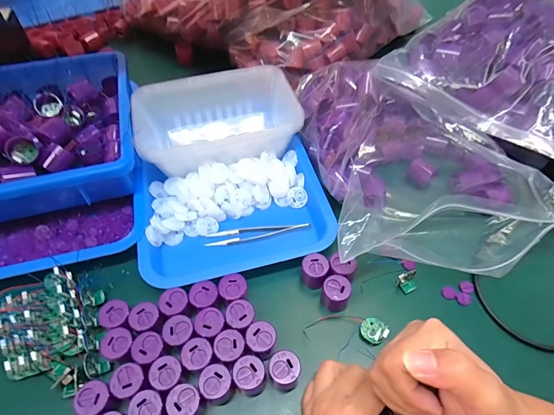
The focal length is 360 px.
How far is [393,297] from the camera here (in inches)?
15.15

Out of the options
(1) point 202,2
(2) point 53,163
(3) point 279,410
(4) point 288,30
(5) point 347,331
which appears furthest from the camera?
(1) point 202,2

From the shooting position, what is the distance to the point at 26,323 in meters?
0.36

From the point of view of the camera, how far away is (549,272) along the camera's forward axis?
0.43 metres

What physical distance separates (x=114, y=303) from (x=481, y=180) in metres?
0.45

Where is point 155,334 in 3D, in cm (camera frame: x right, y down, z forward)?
(-11.5, 12.0, 33.7)

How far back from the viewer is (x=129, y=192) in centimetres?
43.0

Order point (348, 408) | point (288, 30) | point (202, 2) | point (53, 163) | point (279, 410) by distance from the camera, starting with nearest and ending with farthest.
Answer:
point (348, 408), point (279, 410), point (53, 163), point (288, 30), point (202, 2)

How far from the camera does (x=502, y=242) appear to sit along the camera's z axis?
40.6 centimetres

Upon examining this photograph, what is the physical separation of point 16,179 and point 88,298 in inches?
6.04

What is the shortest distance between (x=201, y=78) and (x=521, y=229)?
449mm

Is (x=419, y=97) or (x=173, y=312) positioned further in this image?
(x=419, y=97)

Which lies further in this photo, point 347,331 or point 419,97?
point 419,97

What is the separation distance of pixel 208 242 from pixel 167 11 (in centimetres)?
46.2

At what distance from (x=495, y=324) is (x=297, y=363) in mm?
212

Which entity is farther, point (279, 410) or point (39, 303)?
point (39, 303)

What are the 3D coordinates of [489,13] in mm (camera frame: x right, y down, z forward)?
(293, -268, 491)

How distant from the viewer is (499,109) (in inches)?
17.92

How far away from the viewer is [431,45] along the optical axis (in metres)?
0.49

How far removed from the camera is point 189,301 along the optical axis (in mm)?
355

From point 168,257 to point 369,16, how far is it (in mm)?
487

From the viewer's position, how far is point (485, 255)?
15.79 inches

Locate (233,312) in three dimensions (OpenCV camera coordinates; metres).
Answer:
(-0.043, 0.102, 0.347)
